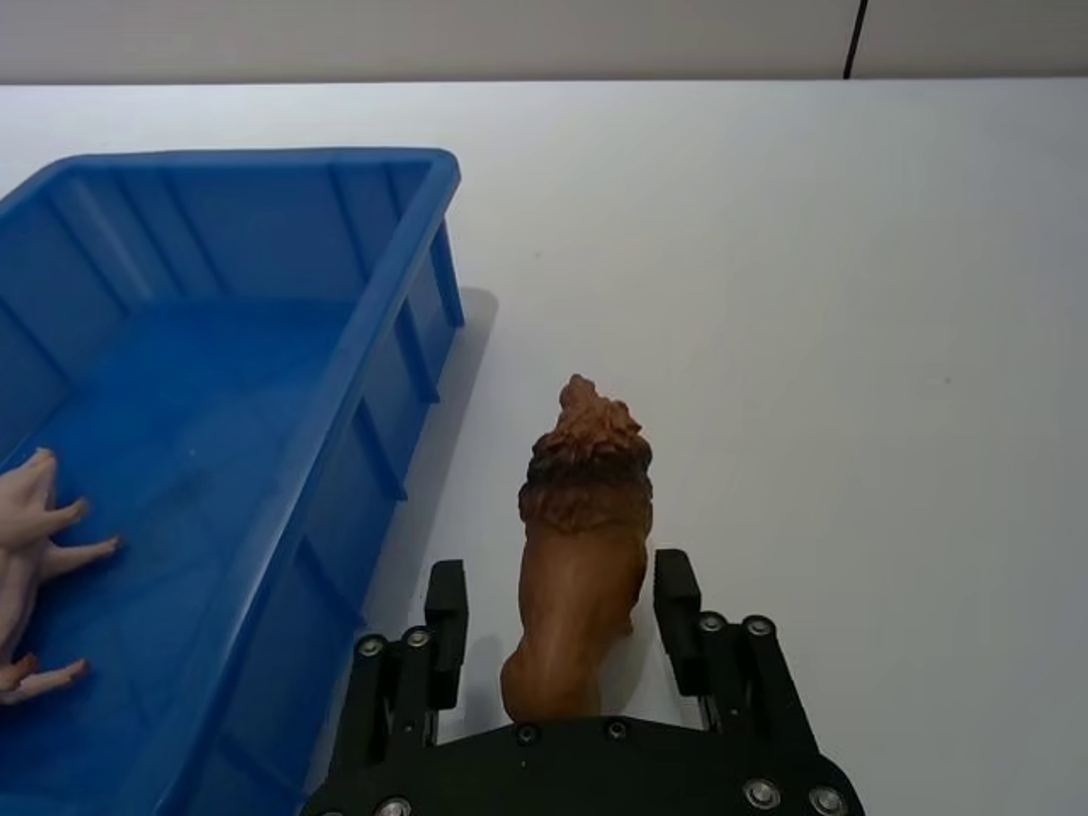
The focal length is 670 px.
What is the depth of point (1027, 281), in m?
0.29
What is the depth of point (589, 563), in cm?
15.5
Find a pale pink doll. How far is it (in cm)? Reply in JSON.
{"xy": [34, 544], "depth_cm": 20.6}
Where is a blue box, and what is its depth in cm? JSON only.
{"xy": [366, 461], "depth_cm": 20.4}
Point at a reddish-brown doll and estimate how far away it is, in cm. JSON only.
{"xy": [582, 544], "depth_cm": 15.7}
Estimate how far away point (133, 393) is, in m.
0.28
